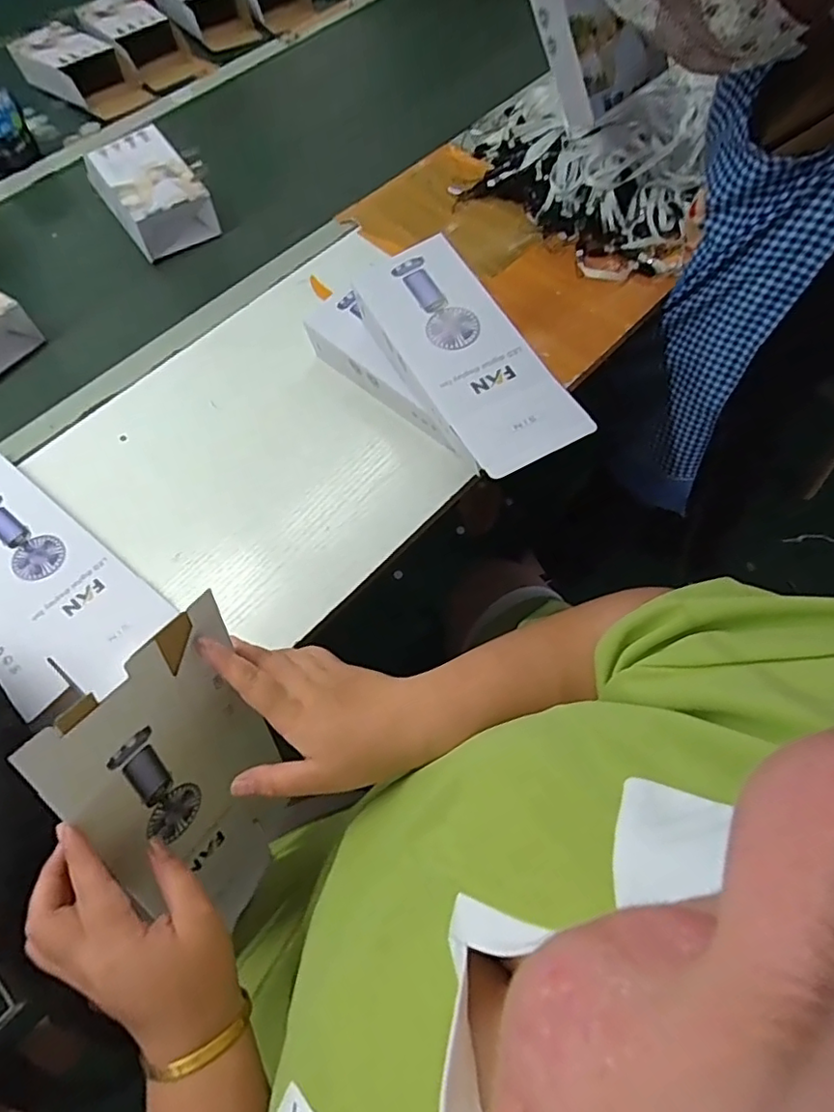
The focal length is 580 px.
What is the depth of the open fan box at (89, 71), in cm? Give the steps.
Endpoints: (14, 39), (146, 105)
True size ≈ 22.3 cm
Size in pixels = √((146 − 14)² + (105 − 39)²) = 148 px
Depth = focal length × true size ÷ size in pixels = 580 × 22.3 ÷ 148 = 87.4 cm
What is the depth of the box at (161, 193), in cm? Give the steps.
Endpoints: (113, 141), (193, 247)
True size ≈ 16.4 cm
Size in pixels = √((193 − 113)² + (247 − 141)²) = 133 px
Depth = focal length × true size ÷ size in pixels = 580 × 16.4 ÷ 133 = 71.5 cm
